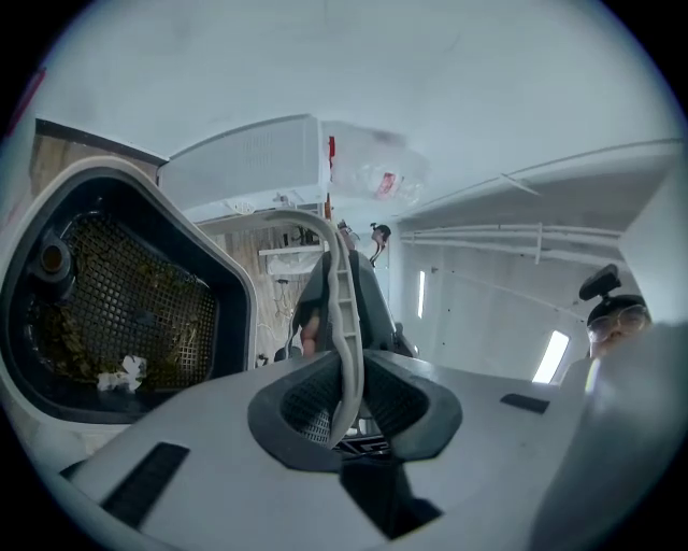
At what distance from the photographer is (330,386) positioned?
3.42 inches

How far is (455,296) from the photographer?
10.981 feet

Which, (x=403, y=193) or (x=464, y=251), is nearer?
(x=403, y=193)

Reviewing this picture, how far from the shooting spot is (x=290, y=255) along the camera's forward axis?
5.610 feet

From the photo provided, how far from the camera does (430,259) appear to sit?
3.769 m

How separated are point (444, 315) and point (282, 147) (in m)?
4.523

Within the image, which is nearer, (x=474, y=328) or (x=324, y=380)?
(x=324, y=380)

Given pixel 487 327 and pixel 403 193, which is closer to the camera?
pixel 403 193

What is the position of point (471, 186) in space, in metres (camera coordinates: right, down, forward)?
(1.128, -0.789, 1.142)

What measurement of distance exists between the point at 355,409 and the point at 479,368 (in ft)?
13.258

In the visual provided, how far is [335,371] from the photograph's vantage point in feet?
0.300

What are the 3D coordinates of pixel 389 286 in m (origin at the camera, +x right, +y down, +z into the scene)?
(1.190, 0.345, 4.331)

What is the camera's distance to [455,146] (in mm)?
600

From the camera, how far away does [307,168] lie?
48.9cm

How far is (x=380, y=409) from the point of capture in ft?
0.266

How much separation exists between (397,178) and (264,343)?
6.312 feet

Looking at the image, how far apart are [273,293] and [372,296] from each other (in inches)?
81.46

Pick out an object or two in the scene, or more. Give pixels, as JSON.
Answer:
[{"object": "black mesh basket", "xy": [129, 301]}, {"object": "white scrap", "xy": [130, 376]}]
